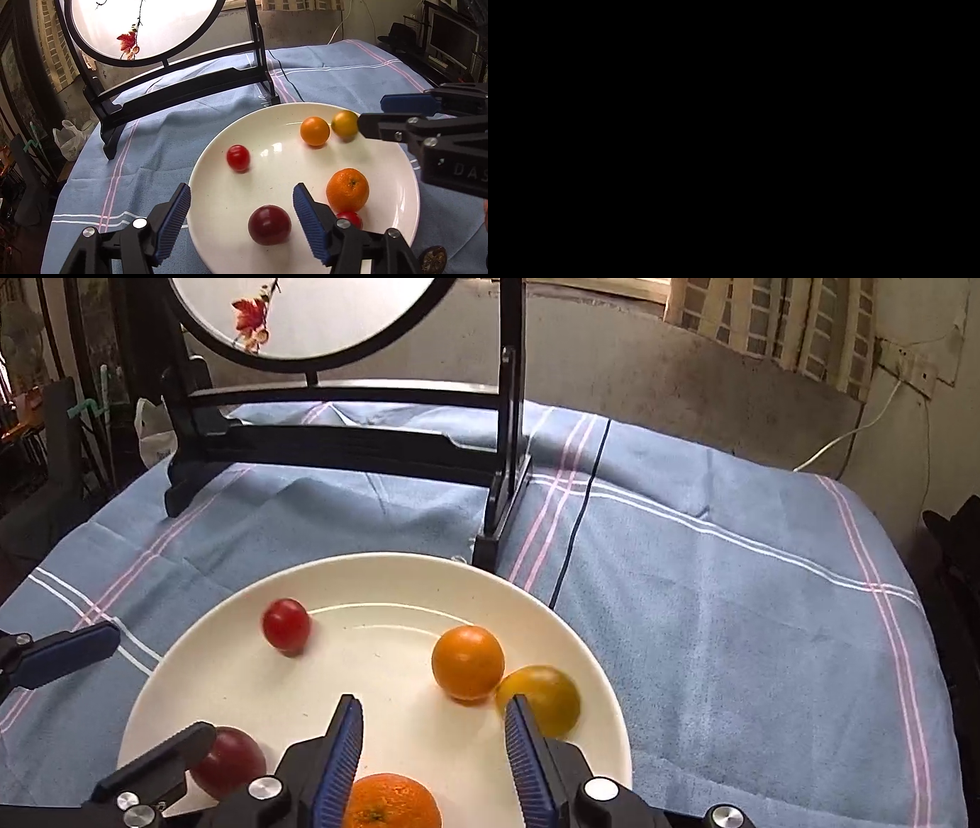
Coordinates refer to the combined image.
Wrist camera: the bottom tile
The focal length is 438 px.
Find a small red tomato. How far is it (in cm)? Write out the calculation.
Location: (286, 625)
Endpoints: (264, 610), (309, 640)
Span in the image = √((309 − 264)² + (640 − 610)²) = 54 px
Physical span ≈ 3.2 cm
Distance = focal length × physical span / span in the image = 438 × 3.2 / 54 = 26.0 cm
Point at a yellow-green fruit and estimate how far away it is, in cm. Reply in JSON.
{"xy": [544, 699], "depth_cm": 18.9}
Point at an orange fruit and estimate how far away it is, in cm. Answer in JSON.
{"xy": [468, 664], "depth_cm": 21.0}
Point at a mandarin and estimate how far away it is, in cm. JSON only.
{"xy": [390, 824], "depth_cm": 15.0}
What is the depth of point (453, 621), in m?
0.26
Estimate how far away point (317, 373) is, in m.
0.32
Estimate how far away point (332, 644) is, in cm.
25.9
